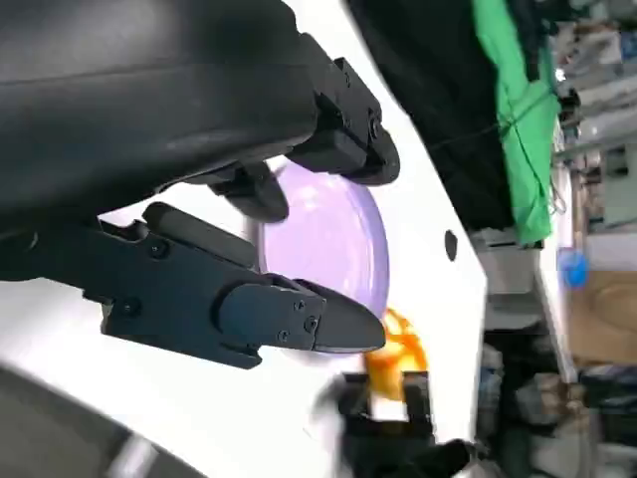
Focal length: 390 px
Tell me the distance from the viewpoint to the spot at pixel x=553, y=221. Answer: 48.2 inches
Tell me the distance from the viewpoint to the plate at x=338, y=244. Answer: 16.1 inches
Tell me the distance from the viewpoint to the spot at pixel x=502, y=48. Answer: 30.0 inches
Tell me the distance from the viewpoint to the spot at pixel x=306, y=219. Answer: 14.7 inches
Tell me the distance from the viewpoint to the spot at pixel x=143, y=392. Answer: 9.4 inches
